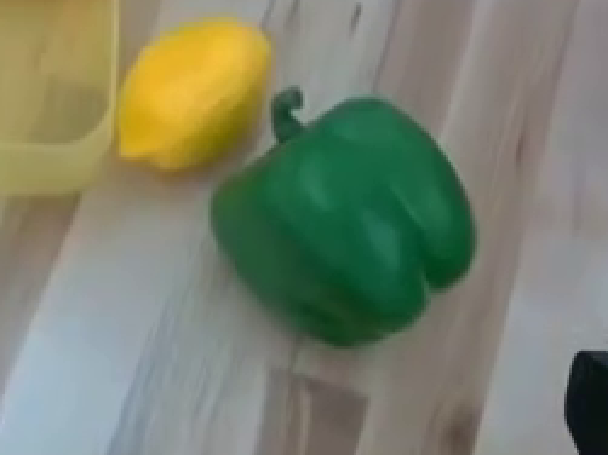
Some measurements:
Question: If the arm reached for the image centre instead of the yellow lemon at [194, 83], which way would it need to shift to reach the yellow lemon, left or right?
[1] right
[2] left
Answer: [2]

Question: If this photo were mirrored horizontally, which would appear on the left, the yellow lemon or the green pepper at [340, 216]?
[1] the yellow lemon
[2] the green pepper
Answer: [2]

